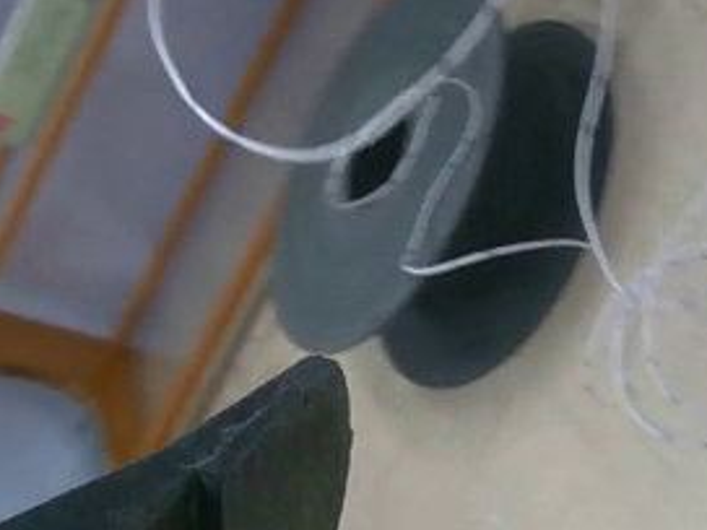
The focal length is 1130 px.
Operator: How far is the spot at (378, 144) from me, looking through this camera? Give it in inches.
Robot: approximately 22.6 inches
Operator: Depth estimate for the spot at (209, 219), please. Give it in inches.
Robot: approximately 35.9 inches
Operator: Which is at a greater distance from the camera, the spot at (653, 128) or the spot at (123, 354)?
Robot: the spot at (123, 354)
